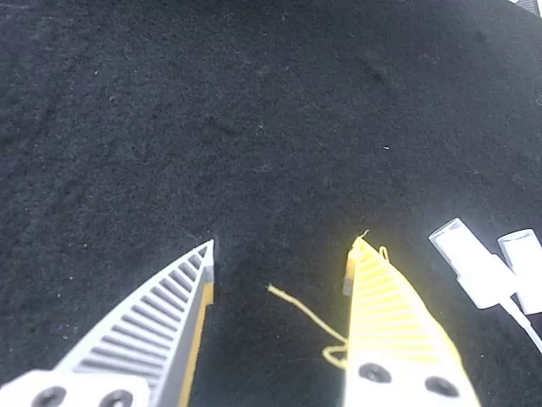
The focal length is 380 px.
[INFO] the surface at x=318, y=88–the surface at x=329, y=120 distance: 2.1 cm
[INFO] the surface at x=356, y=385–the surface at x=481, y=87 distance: 25.6 cm
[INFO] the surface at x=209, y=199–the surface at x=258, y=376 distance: 7.6 cm
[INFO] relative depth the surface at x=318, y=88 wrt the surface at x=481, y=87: -4.6 cm
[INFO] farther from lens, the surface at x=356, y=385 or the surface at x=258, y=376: the surface at x=258, y=376
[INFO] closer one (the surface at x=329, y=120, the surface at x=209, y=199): the surface at x=209, y=199
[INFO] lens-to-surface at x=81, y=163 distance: 16.0 cm
